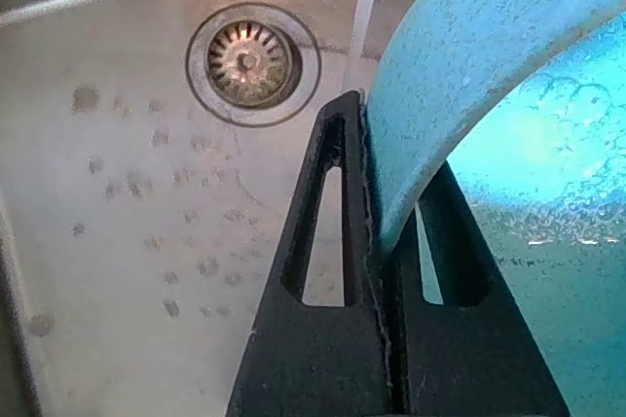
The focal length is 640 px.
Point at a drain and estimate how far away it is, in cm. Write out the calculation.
Pixel: (253, 56)
Opposite edges: (187, 64), (318, 64)
Size in pixels = 318 - 187 = 131 px
True size ≈ 11.4 cm
Depth = focal length * true size / size in pixels = 640 * 11.4 / 131 = 55.7 cm
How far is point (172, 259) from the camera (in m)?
0.500
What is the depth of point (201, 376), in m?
0.477
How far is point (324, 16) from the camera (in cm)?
56.8
